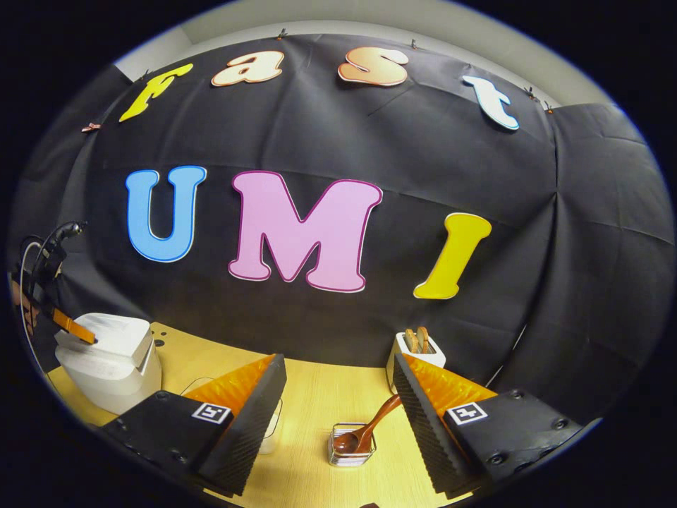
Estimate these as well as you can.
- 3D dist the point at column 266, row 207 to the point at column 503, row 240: 68.0 cm
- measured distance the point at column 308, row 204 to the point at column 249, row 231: 15.8 cm
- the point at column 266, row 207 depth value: 49.7 cm
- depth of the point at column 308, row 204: 51.0 cm
